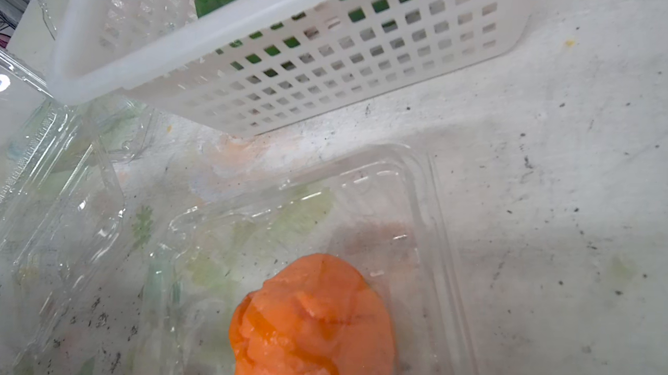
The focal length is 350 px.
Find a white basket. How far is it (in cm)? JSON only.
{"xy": [413, 3], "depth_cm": 14.4}
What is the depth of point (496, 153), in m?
0.179
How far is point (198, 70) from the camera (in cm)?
16.5
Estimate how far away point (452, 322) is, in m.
0.160
